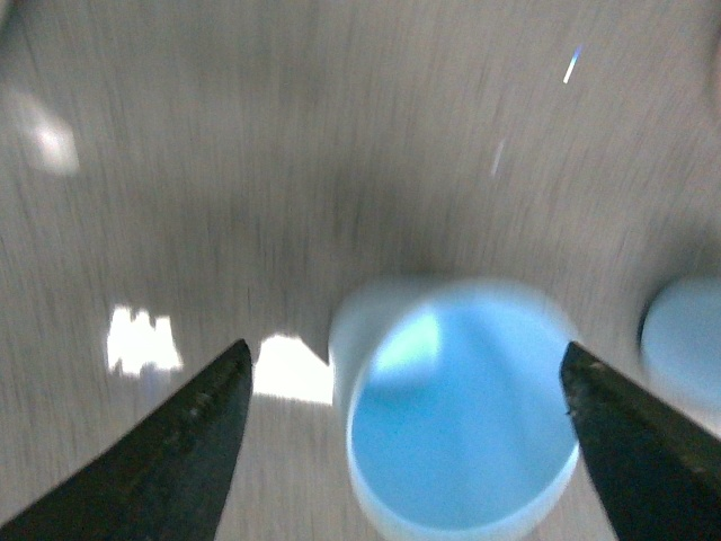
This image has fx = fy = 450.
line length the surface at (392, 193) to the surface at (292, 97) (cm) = 5.9
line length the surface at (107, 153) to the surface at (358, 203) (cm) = 10.0
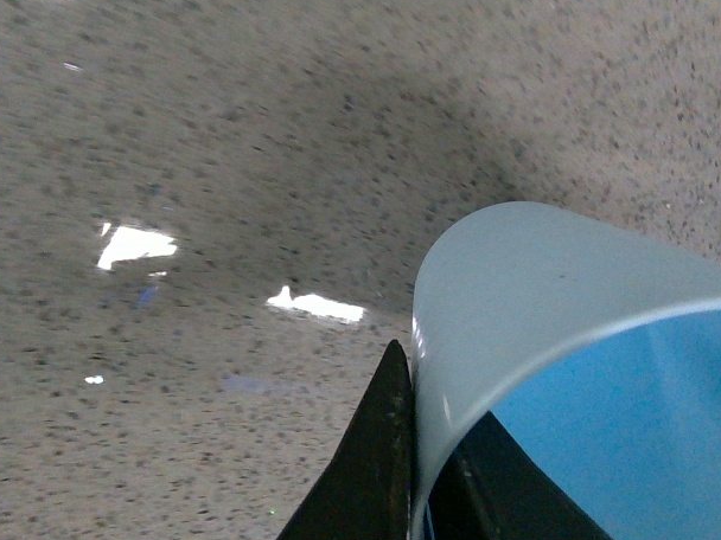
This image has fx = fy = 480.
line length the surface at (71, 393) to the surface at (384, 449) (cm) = 11.8
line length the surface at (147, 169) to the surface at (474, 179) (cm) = 10.3
